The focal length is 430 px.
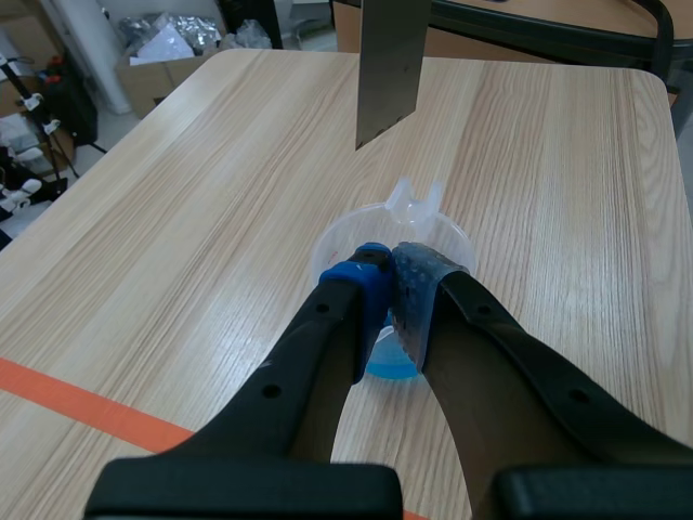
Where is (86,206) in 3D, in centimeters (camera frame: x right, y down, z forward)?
(-28.0, -6.5, 44.7)

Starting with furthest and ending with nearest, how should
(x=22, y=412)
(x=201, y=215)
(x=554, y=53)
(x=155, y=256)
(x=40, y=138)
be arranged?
1. (x=40, y=138)
2. (x=554, y=53)
3. (x=201, y=215)
4. (x=155, y=256)
5. (x=22, y=412)

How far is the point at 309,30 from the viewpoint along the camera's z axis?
2499 mm

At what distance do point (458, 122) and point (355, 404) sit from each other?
33.7cm

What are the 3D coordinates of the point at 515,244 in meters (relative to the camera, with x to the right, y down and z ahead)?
(0.138, -0.019, 0.353)

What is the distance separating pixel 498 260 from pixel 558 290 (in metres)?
0.050

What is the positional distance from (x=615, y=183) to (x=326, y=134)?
29.7 centimetres

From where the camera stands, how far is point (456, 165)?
0.426 meters

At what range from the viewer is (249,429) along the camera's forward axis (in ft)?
0.206

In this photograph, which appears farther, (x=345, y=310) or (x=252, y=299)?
(x=252, y=299)

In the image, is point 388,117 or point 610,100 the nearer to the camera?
point 388,117

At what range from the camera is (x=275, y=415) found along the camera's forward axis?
6.5 centimetres

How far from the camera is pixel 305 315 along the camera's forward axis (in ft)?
0.307

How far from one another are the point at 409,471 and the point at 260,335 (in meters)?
0.144

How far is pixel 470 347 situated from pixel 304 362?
37 millimetres

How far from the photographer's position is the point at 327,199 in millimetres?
413

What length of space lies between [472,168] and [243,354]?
27.8cm

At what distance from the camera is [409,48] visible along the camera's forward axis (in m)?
0.202

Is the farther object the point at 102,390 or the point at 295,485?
the point at 102,390

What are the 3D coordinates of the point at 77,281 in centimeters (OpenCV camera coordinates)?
(-24.5, 1.2, 37.8)

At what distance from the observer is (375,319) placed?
11.9cm

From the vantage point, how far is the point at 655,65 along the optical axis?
1.677 ft

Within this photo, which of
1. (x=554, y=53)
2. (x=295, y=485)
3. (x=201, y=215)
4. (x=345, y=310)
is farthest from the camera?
(x=554, y=53)
